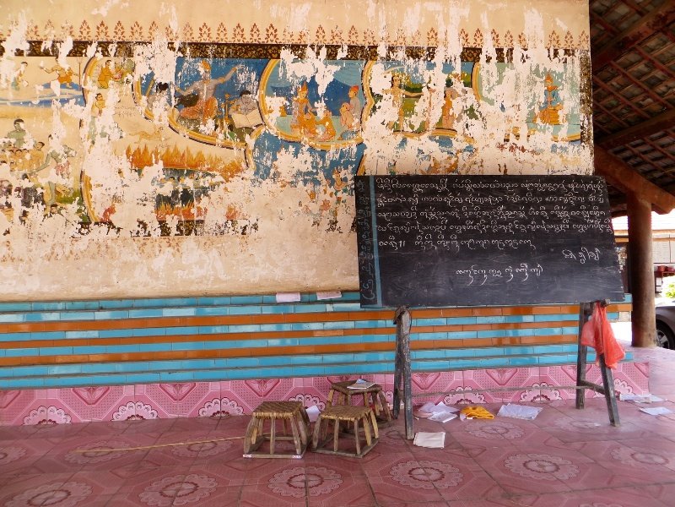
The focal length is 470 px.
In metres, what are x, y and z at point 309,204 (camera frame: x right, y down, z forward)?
(-0.27, -0.46, 4.49)

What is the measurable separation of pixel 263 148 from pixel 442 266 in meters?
2.02

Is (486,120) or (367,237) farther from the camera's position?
(486,120)

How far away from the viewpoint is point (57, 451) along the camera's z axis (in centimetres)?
355

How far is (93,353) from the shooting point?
14.1 ft

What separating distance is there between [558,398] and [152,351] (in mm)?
3902

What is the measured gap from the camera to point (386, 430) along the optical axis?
12.6 ft

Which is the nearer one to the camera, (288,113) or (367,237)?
(367,237)

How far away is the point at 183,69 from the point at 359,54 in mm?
1684

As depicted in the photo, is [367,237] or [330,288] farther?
[330,288]

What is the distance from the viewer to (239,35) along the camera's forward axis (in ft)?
14.6

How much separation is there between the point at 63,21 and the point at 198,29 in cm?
122

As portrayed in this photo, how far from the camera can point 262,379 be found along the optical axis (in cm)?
436

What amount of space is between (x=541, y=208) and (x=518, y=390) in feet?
5.56

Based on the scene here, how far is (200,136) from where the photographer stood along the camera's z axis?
4.43 m

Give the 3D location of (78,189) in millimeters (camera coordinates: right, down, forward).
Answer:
(-2391, -587, 4332)

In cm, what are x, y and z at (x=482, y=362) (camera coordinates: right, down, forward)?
(140, 106, 456)

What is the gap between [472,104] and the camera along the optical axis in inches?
183

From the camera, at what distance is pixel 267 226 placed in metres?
4.46

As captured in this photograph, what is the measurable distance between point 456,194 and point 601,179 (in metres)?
1.39

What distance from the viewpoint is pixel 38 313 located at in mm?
4258
